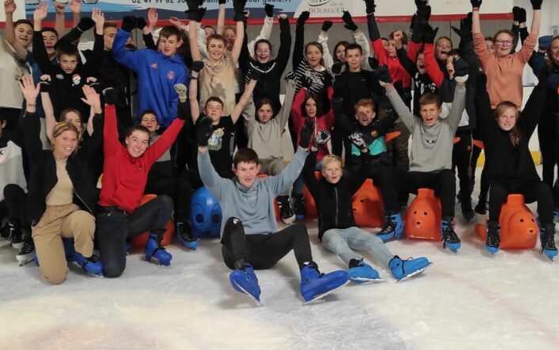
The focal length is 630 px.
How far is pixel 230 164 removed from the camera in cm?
420

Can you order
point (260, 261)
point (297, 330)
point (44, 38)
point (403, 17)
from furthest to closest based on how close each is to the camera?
point (403, 17)
point (44, 38)
point (260, 261)
point (297, 330)

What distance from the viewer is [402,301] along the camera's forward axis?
118 inches

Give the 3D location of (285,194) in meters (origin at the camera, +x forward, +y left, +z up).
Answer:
(4.40, -0.04, -0.13)

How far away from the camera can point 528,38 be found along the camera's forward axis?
4.02 meters

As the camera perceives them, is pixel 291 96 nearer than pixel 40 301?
No

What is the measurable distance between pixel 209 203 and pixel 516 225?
6.03 feet

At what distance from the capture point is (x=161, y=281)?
11.2ft

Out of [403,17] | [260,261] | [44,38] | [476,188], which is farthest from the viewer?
[403,17]

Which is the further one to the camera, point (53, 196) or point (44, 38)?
point (44, 38)

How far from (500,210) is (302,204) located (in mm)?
1366

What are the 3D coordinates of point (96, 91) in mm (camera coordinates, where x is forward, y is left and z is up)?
(3928, 1130, 515)

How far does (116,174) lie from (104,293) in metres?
0.70

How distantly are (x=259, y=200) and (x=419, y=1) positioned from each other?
6.26 feet

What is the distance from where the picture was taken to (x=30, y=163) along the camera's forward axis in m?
3.60

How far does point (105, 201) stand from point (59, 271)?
455 mm

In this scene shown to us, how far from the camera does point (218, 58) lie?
4271 mm

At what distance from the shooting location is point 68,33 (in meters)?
4.04

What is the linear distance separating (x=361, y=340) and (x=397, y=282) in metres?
0.67

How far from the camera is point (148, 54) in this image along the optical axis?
165 inches

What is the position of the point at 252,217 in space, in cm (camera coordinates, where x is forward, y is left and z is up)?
(344, 15, -23)

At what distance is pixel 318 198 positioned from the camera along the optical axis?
3757 millimetres

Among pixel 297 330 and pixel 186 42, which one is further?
pixel 186 42
